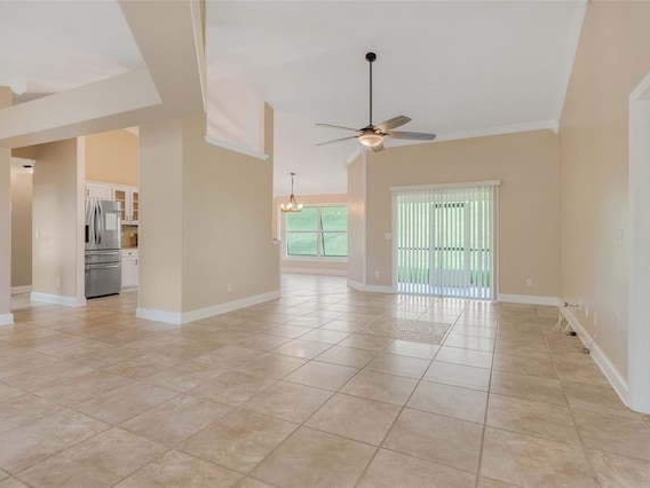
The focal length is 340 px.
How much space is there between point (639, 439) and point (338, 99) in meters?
5.41

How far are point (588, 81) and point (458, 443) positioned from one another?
3.72m

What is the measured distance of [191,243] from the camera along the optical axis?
477 cm

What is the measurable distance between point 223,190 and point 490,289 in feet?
16.5

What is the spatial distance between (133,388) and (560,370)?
141 inches

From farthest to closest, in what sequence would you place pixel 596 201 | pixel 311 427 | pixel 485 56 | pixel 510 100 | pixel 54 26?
1. pixel 510 100
2. pixel 485 56
3. pixel 54 26
4. pixel 596 201
5. pixel 311 427

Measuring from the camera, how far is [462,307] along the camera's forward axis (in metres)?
5.60

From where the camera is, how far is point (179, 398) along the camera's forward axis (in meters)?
2.51

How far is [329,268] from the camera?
11120 mm

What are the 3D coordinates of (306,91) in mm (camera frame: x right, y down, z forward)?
(-301, -2504, 5524)

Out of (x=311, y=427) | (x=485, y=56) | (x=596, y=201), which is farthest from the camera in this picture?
(x=485, y=56)

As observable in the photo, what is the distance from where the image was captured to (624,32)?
7.82 ft

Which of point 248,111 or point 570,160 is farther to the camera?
point 248,111

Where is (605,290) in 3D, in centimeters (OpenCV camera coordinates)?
(244, 40, 282)

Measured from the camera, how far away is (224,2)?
3468 millimetres

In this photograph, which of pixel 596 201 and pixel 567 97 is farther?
pixel 567 97

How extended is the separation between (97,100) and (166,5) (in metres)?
2.24

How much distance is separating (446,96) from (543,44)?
148cm

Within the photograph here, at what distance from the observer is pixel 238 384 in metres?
2.73

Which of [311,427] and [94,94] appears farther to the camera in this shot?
[94,94]

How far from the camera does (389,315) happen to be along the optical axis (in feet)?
16.6

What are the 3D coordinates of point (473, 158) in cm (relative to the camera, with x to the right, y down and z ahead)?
(284, -163, 632)

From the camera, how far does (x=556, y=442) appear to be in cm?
187
